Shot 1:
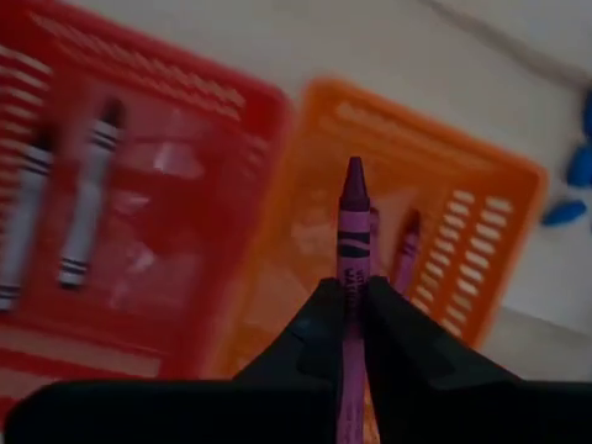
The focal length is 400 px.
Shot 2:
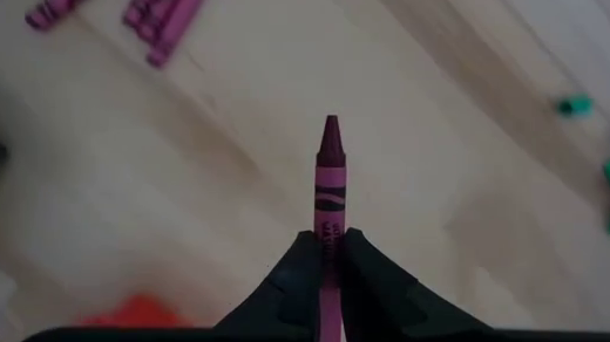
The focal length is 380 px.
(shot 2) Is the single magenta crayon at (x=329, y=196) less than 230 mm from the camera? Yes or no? yes
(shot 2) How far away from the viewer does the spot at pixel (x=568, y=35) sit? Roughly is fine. 217 mm
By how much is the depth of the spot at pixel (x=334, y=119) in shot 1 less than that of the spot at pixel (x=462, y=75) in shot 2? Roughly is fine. 36 mm
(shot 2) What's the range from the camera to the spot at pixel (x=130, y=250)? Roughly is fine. 207 mm
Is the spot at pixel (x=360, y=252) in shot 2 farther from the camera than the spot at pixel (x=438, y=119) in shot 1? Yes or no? no
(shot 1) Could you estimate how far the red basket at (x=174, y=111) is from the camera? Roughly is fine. 189 mm
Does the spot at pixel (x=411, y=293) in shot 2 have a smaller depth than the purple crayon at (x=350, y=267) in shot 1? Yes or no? yes
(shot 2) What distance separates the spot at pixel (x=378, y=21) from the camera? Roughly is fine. 204 mm
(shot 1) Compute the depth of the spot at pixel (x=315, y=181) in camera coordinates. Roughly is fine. 203 mm
